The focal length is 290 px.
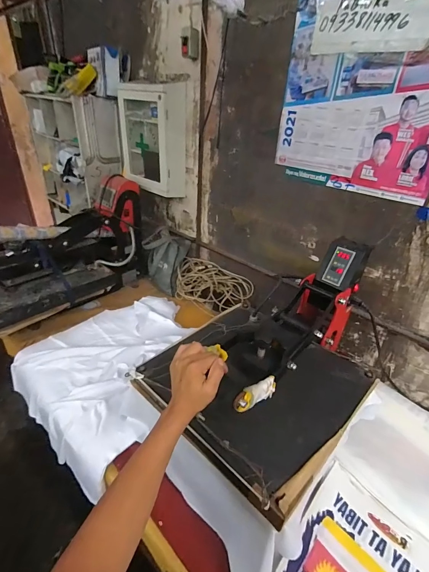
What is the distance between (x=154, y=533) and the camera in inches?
24.23

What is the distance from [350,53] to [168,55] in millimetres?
716

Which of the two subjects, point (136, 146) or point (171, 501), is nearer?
point (171, 501)

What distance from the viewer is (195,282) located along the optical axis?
133.4cm

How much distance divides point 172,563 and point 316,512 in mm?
313

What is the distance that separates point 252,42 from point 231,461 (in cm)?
113.3

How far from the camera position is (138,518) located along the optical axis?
0.378m

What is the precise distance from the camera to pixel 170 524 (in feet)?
2.060

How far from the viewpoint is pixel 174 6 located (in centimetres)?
106.4

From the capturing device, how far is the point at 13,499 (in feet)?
5.635

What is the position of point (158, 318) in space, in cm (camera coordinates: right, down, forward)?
(-22.7, 13.1, 119.8)

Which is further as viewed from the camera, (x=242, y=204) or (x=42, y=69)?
(x=42, y=69)

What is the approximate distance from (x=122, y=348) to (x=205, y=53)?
3.552 ft

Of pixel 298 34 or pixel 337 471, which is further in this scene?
pixel 298 34

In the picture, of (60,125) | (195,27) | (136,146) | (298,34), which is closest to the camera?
(298,34)

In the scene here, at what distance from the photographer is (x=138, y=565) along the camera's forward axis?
1.083 metres

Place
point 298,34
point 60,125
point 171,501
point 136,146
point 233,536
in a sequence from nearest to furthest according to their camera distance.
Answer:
point 233,536
point 171,501
point 298,34
point 136,146
point 60,125

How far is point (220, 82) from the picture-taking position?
101.9 cm

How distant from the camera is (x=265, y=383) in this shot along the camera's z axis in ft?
1.723

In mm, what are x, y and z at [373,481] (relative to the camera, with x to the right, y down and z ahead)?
(388, 477, 717)

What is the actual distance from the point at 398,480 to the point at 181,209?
1.250 metres

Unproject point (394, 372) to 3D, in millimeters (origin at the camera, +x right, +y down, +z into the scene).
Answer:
(589, 283, 963)

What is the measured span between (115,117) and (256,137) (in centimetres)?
73.7
